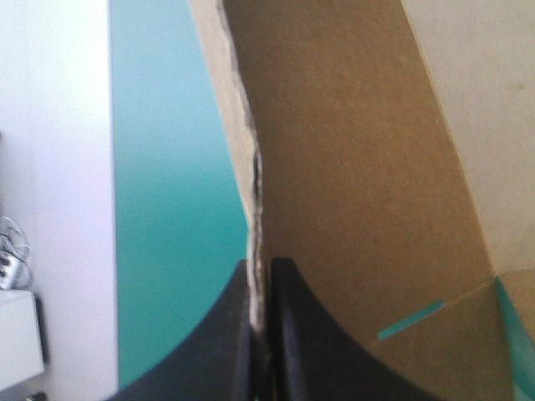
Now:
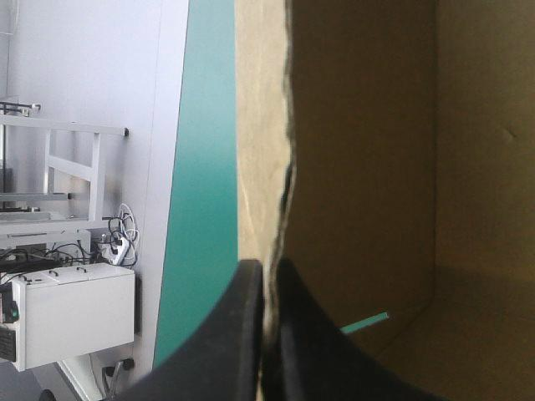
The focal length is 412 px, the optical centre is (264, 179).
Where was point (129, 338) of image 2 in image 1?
[35, 369]
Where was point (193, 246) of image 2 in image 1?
[154, 196]
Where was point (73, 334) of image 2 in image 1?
out of view
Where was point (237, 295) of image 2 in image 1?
on the gripper
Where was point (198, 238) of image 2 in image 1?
[159, 186]
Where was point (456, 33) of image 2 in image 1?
out of view
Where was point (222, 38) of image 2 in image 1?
out of view
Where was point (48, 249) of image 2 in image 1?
out of view
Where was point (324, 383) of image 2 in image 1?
on the gripper
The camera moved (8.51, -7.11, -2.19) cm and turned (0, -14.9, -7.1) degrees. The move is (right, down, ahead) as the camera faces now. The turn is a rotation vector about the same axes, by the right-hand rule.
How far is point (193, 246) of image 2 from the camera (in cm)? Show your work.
Same point in image 1: (154, 196)
Lens distortion: small
Corrected for the turn = (154, 196) rotated by (0, 14.9, 7.1) degrees = (262, 189)
Shift in x = 262 − 193 = 69 px
Pixels from centre = 262 − 264 = -2 px
Depth = (focal length × move right − pixels from centre × move ahead) / shift = (412 × 8.51 − (-2) × (-2.19)) / 69 = (3506.12 − 4.38) / 69 = 3501.74 / 69 = 50.7 cm
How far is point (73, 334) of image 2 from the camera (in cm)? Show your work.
Same point in image 1: out of view, so can't triangulate
Depth by eye ≈ 230.3 cm
